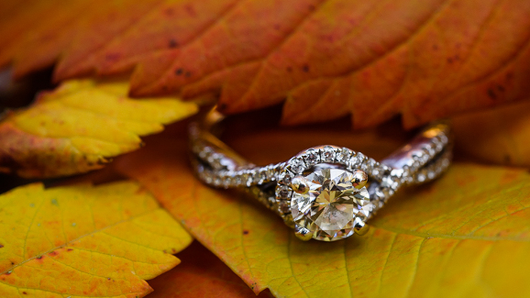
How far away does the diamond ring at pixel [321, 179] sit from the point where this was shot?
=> 2.0 inches.
